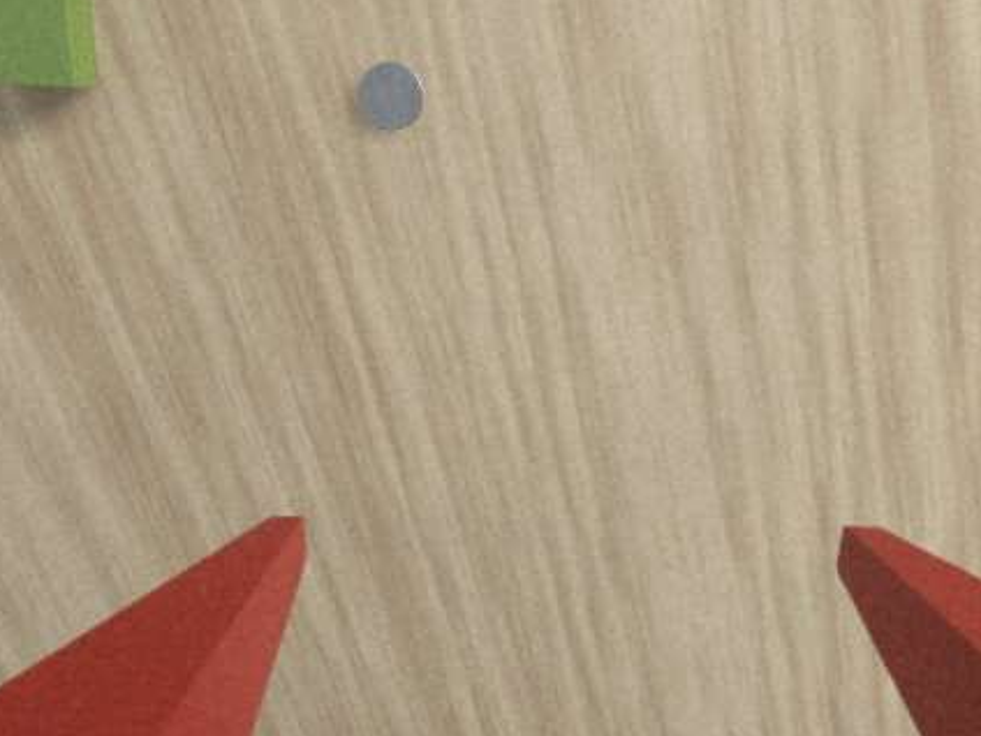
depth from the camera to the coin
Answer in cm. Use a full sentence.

Looking through the camera, the coin is about 23.2 centimeters away.

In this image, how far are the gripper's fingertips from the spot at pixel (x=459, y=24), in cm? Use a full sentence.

Measured from the fingertips, the spot at pixel (x=459, y=24) is 15.8 centimeters away.

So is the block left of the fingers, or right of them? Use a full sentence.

The lateral correction needed for the block is to the left.

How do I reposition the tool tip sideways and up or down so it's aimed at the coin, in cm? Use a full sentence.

To line the gripper up with the coin, it should move 4.2 centimeters to the left and 5.9 centimeters up.

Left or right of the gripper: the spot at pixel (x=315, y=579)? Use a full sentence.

To grasp the spot at pixel (x=315, y=579), the jaws have to slide left.

